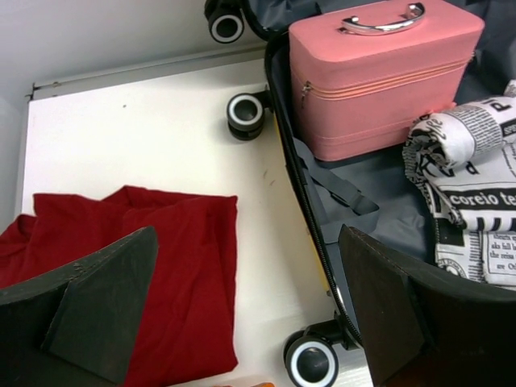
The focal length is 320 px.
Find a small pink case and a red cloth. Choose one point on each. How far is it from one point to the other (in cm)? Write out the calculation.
Small pink case: at (364, 81), depth: about 33.5 cm
Red cloth: at (185, 334), depth: about 35.7 cm
Difference across the image: about 34.1 cm
Depth difference = 35.7 - 33.5 = 2.2 cm
Distance = sqrt(difference across the image^2 + depth difference^2) = sqrt(34.1^2 + 2.2^2) = 34.2 cm
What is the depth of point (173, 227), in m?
0.393
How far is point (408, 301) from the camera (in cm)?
8.1
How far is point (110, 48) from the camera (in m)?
0.528
